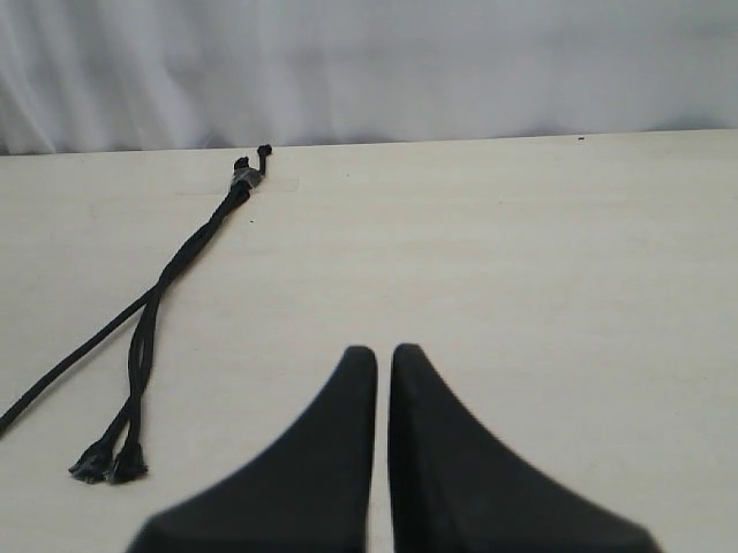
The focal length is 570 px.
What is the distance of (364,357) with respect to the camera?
11.0 centimetres

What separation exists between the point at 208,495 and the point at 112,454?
0.33 metres

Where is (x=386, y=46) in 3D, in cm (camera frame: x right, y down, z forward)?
(2.2, -23.6, 65.0)

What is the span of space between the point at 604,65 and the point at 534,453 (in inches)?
18.94

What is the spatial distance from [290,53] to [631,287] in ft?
1.49

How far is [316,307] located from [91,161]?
454 mm

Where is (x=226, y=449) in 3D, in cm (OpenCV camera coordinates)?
(-8.4, 11.7, 34.1)

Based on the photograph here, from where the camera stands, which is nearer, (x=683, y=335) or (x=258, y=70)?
(x=683, y=335)

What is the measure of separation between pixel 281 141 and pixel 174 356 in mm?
388

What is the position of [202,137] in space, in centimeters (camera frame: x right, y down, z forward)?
(-21.4, -15.0, 74.0)

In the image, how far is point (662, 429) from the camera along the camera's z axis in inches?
12.86

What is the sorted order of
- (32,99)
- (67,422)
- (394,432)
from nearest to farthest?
1. (394,432)
2. (67,422)
3. (32,99)

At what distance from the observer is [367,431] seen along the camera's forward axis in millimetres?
83

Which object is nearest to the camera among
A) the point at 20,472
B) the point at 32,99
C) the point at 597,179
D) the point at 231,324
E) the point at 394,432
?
the point at 394,432

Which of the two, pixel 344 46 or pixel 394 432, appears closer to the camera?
pixel 394 432

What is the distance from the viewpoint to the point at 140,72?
0.70 m

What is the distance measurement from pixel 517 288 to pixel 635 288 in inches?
3.41

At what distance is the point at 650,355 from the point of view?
0.37 metres

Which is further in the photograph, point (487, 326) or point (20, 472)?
point (487, 326)

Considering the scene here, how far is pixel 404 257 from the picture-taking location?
1.612 feet

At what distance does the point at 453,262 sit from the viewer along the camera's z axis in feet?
1.58

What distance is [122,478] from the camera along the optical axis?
330mm

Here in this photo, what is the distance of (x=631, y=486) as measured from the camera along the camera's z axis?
300mm
